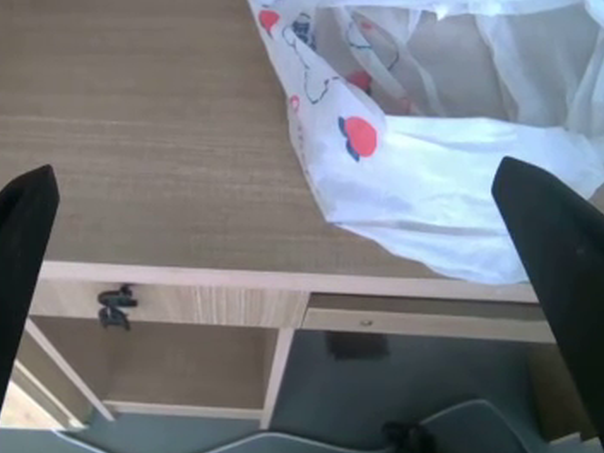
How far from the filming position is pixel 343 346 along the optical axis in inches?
44.67

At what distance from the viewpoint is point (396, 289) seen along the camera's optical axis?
413 millimetres

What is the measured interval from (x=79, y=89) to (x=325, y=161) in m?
0.231

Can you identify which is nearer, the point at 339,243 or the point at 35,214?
the point at 35,214

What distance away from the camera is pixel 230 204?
418mm

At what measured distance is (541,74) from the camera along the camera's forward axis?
500mm

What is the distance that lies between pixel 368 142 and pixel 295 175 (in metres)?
0.103

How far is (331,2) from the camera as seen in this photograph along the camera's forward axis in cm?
48.5

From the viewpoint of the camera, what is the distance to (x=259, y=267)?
39.3cm

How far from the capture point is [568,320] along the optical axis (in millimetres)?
109

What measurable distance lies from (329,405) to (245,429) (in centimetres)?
15.8

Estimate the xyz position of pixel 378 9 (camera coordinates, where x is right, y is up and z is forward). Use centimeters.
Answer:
(6.9, 19.7, 52.3)

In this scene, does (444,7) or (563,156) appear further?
(444,7)

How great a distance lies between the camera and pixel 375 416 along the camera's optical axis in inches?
41.91

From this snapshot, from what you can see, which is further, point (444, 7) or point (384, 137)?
point (444, 7)

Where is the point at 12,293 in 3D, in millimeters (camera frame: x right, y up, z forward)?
(-54, -13, 101)

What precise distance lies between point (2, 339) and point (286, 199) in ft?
1.101
